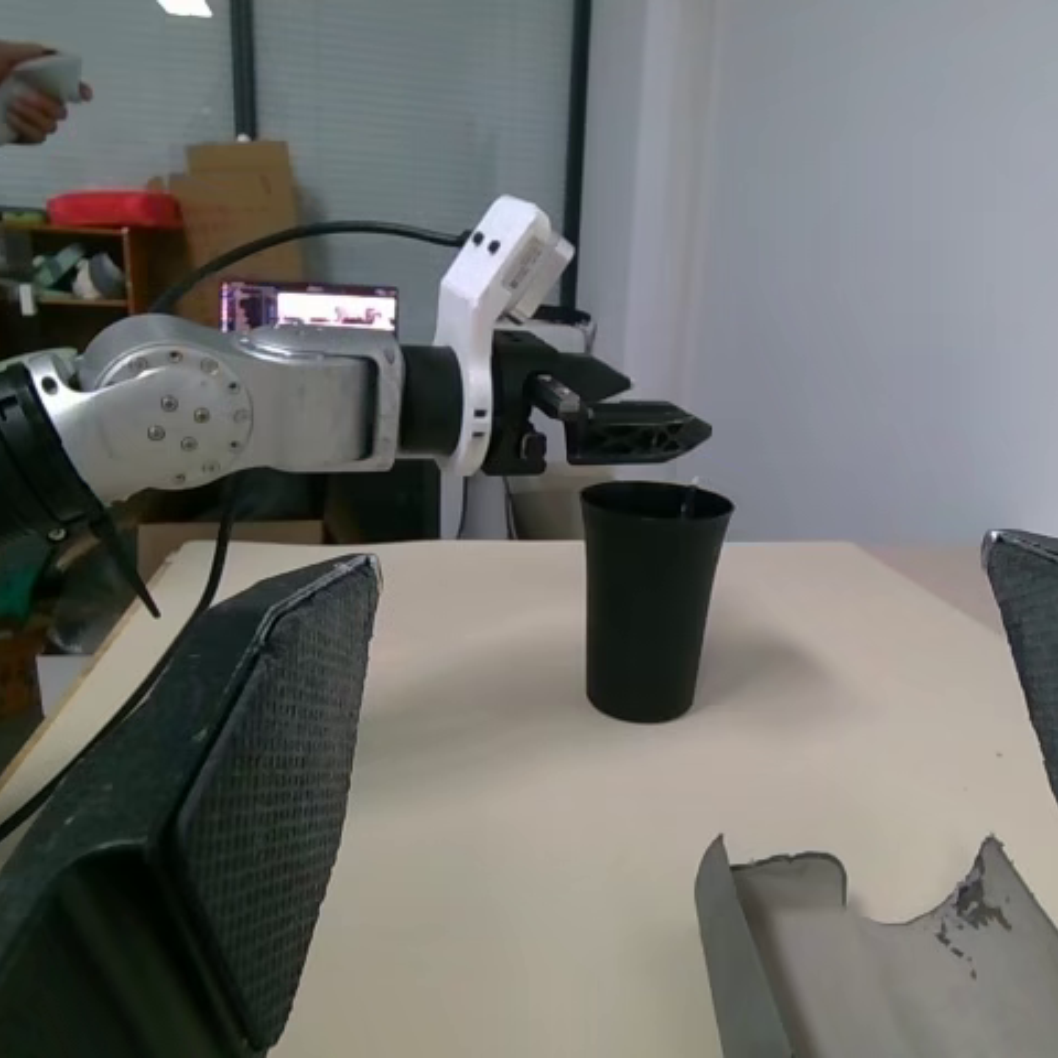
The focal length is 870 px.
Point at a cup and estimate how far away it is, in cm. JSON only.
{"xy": [657, 629], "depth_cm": 44.1}
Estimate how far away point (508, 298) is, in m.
0.36
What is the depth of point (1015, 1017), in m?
0.28
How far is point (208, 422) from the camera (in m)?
0.32
